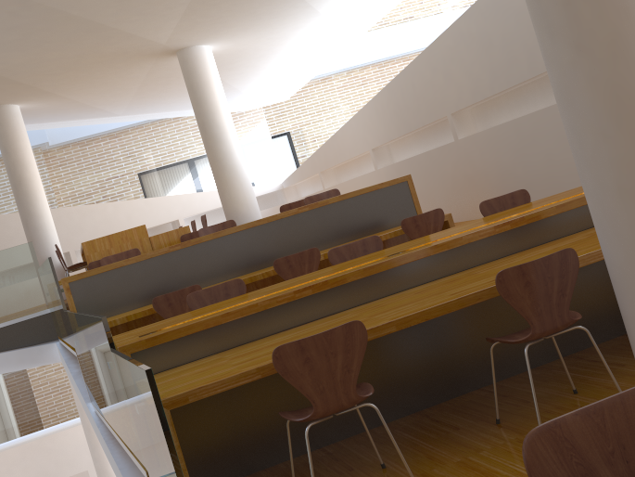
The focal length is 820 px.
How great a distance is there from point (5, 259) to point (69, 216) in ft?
15.0

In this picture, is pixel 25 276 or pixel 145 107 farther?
pixel 145 107

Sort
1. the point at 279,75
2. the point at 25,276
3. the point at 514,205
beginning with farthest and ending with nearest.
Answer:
the point at 279,75 → the point at 25,276 → the point at 514,205

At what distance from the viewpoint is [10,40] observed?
796 centimetres

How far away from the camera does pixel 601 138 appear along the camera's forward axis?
3.07 m

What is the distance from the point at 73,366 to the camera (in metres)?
7.83

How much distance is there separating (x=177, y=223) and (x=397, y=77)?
6.32 metres

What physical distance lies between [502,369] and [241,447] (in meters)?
1.44

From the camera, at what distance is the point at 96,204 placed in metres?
13.4

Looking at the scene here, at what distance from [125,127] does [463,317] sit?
10586mm

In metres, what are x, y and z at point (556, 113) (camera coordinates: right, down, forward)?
(1.84, -0.96, 6.46)

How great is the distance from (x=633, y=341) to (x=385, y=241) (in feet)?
13.6

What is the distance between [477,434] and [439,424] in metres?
0.32

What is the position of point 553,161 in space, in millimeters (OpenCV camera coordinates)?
(1877, -619, 6687)

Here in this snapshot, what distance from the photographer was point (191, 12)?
8291mm

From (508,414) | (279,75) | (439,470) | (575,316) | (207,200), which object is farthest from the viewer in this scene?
(207,200)

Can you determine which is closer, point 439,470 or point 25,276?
point 439,470

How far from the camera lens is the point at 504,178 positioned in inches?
293

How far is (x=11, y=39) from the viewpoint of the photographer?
26.0ft

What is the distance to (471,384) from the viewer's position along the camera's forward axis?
14.3 ft

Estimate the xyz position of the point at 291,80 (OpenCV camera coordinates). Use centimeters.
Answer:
(-40, -243, 1259)

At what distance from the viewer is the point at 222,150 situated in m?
9.81

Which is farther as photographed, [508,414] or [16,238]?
[16,238]
